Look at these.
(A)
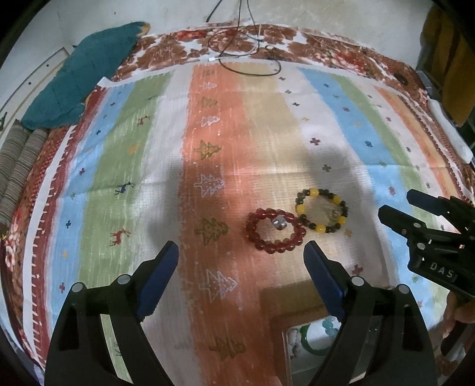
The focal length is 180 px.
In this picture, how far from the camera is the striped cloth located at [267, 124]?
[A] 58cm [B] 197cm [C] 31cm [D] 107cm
C
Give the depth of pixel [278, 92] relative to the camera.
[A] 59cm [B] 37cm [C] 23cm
B
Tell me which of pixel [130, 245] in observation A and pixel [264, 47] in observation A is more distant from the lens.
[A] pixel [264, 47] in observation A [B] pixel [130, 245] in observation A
A
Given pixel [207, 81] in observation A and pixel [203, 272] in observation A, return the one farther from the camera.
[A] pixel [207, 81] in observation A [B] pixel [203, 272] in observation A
A
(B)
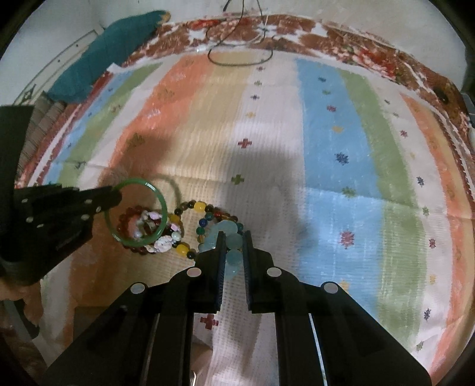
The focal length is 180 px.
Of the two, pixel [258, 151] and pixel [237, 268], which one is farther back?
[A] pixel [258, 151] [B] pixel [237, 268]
A
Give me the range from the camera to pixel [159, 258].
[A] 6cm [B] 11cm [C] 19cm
C
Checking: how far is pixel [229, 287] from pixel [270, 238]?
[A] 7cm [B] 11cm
A
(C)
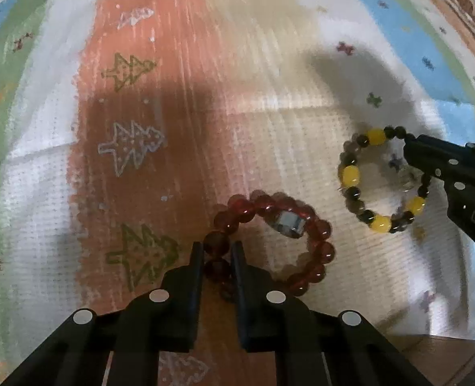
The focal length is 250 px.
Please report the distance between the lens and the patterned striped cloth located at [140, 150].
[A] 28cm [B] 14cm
B
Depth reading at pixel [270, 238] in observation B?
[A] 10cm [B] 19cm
B
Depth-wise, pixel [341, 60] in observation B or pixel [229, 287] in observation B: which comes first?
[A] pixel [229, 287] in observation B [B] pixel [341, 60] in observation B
A
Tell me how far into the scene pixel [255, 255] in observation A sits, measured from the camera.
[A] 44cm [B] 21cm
B
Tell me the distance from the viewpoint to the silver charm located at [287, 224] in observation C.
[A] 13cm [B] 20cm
A
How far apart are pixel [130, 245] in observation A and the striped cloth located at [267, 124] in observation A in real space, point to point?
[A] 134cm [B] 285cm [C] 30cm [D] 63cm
C
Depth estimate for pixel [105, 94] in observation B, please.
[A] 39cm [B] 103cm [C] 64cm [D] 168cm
A
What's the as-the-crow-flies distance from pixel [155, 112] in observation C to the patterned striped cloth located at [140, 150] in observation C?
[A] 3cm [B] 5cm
A
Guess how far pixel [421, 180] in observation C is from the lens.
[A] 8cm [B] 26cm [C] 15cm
C
